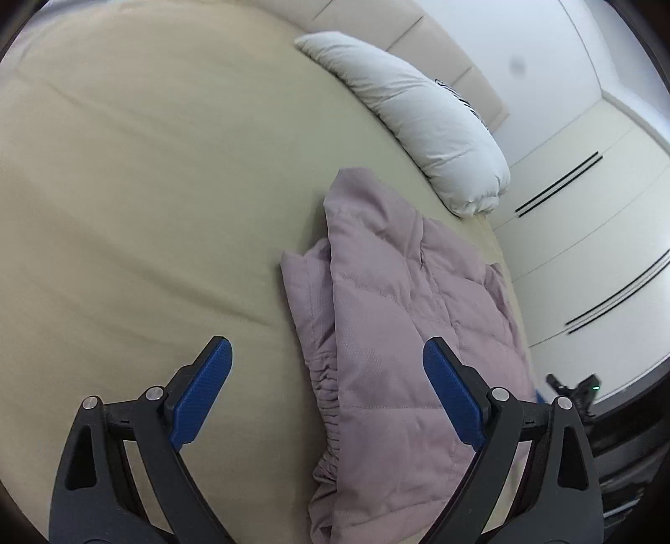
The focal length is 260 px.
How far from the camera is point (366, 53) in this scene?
0.558 meters

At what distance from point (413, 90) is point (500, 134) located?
1407 mm

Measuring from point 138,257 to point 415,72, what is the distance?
770mm

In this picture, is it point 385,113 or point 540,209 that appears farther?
point 540,209

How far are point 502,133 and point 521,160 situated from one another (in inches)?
14.57

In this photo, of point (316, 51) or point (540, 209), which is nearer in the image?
point (316, 51)

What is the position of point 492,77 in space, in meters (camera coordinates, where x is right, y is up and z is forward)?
(1.051, 1.212, 1.026)

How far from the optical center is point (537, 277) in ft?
4.001

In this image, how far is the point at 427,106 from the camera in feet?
1.756

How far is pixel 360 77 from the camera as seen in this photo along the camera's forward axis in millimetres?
597

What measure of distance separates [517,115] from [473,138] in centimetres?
142.3

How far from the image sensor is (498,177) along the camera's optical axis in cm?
52.6

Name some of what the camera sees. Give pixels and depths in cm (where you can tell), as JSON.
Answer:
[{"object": "mauve quilted jacket", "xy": [398, 318]}, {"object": "beige bed sheet", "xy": [147, 188]}, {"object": "white folded duvet", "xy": [419, 113], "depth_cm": 55.2}]

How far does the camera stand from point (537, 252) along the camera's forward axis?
1.267m

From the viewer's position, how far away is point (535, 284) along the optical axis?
1220 mm

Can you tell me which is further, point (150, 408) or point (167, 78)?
point (167, 78)

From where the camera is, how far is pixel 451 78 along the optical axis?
40.46 inches

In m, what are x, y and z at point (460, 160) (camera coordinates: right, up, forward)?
(0.331, 0.269, 0.537)
